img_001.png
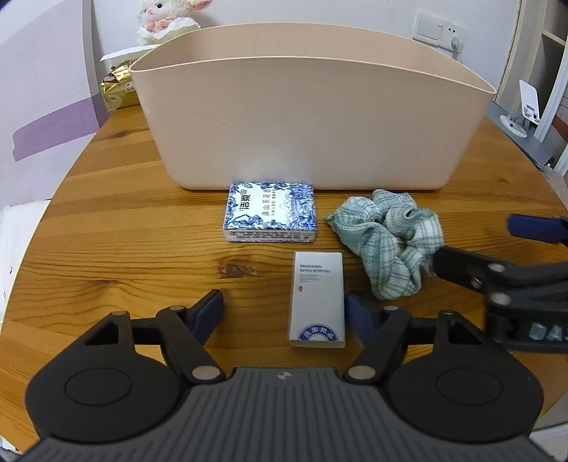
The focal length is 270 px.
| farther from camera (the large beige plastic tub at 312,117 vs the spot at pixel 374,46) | The spot at pixel 374,46. |
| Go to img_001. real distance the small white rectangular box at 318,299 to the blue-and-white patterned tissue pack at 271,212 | 2.6 inches. |
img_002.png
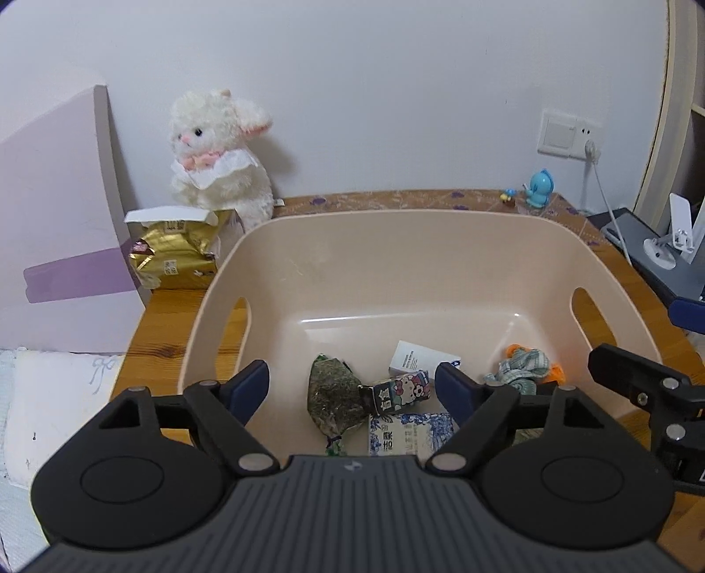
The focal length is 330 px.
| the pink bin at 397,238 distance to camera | 11.3 inches. |
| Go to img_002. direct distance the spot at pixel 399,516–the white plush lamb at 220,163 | 17.4 inches. |
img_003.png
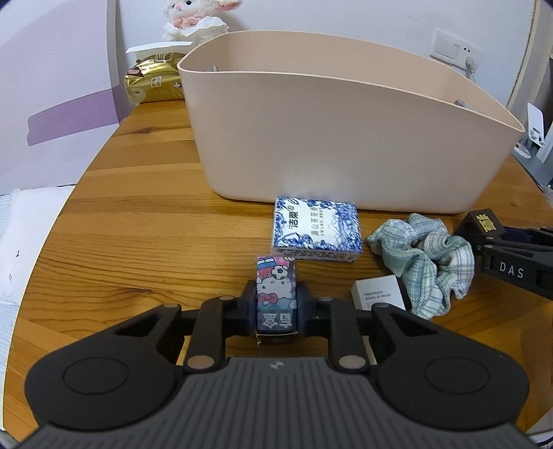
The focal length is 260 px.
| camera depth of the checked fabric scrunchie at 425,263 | 5.7 inches. |
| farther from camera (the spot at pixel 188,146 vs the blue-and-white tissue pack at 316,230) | The spot at pixel 188,146. |
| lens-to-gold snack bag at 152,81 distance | 13.5 inches. |
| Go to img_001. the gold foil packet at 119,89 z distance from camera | 13.3 inches. |
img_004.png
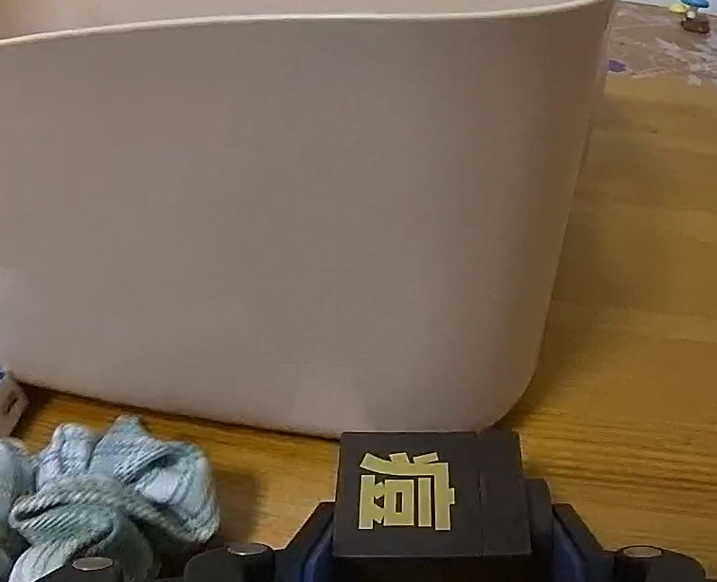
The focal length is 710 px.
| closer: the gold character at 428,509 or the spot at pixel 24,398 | The gold character at 428,509. |
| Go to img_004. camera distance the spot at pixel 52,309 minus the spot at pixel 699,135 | -6.4 inches. |
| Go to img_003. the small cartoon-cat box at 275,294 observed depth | 5.2 inches. |
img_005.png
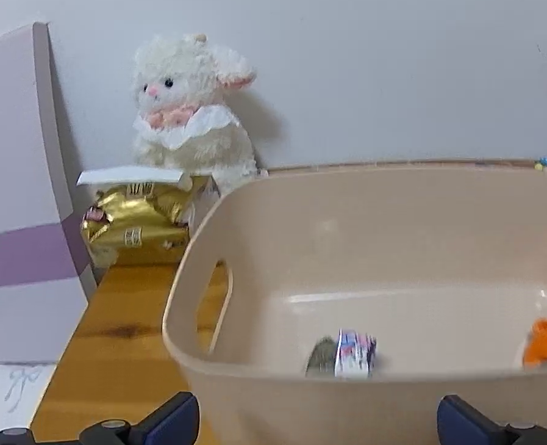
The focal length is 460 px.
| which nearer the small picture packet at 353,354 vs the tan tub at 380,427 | The tan tub. |
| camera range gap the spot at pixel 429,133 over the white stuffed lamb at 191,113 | 4.1 inches. |
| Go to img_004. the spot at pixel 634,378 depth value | 8.0 inches. |
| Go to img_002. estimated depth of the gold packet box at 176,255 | 14.4 inches. |
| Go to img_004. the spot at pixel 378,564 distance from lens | 4.6 inches. |
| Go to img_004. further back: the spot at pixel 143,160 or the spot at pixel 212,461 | The spot at pixel 212,461. |
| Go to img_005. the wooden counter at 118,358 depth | 14.5 inches. |
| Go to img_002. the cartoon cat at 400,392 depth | 9.3 inches. |
